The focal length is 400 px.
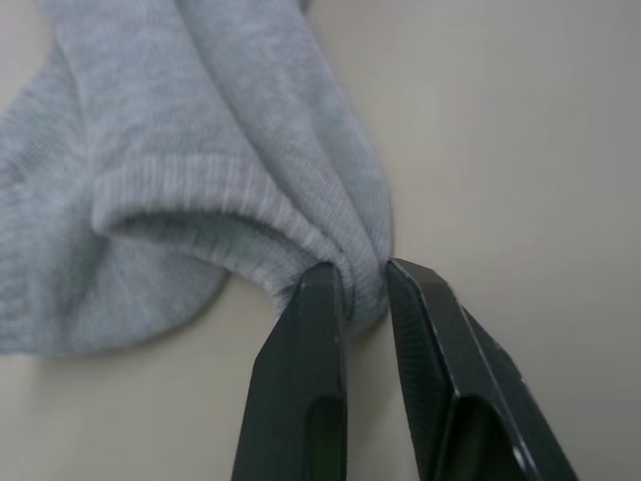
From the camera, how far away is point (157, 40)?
0.104m

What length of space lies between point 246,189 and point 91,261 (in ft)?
0.153

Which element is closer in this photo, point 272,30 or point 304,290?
point 304,290

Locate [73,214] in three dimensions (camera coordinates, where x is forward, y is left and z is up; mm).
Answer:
(97, 61, 6)

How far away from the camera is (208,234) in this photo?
0.287 feet

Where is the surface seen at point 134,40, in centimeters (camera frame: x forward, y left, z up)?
(10.3, 4.9, 5.3)

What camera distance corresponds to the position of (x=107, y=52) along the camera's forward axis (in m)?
0.102

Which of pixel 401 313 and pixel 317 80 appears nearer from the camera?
pixel 401 313

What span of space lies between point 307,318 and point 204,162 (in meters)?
0.040

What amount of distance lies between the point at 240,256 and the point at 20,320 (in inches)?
2.21

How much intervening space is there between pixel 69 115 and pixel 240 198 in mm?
69

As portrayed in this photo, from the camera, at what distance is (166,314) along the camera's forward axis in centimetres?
9.9

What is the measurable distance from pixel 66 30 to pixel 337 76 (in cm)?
8.1

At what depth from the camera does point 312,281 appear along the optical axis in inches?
3.01

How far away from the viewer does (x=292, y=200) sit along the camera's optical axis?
93 mm

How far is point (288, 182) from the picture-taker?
0.094 metres

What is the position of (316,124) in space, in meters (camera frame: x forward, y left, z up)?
(0.108, 0.001, 0.032)

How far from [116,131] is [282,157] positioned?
0.037 meters

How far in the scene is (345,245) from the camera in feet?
0.303

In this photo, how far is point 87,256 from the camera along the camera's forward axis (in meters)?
0.097
